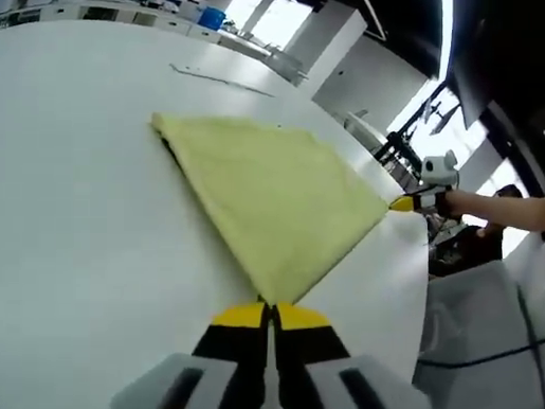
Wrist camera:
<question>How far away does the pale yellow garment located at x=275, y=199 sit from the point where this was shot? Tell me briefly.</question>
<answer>The range from the camera to the pale yellow garment located at x=275, y=199 is 212 millimeters.</answer>
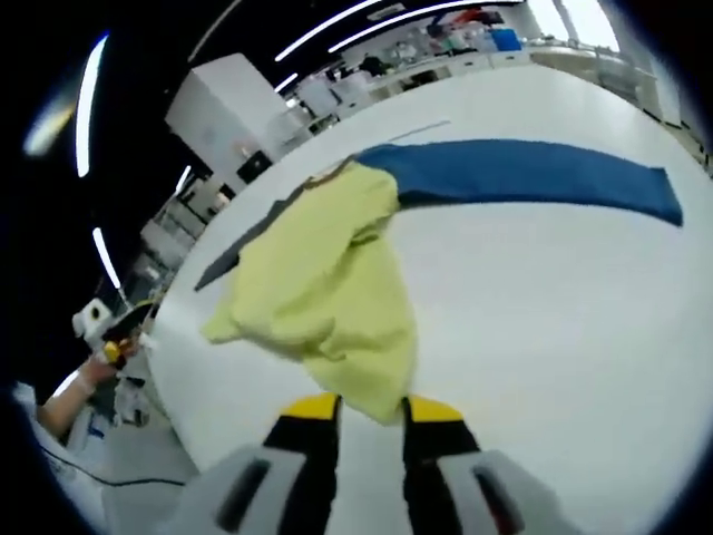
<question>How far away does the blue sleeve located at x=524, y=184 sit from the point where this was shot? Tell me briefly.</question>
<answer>The range from the camera to the blue sleeve located at x=524, y=184 is 154 millimeters.</answer>
